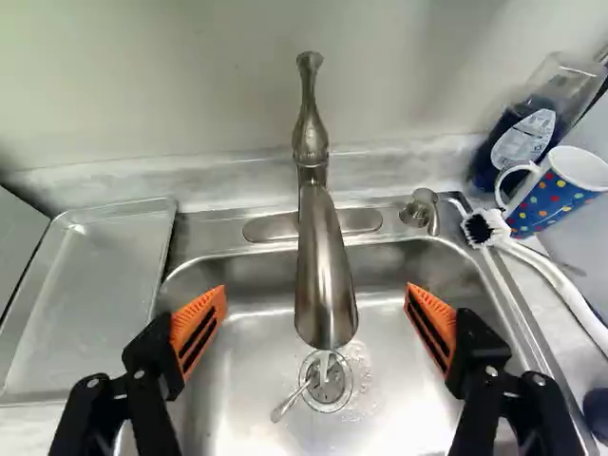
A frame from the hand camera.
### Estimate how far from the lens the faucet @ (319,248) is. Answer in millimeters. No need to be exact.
About 173 millimeters

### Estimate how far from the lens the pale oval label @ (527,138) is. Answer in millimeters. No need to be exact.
About 333 millimeters

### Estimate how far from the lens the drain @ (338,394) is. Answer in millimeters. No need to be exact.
About 471 millimeters

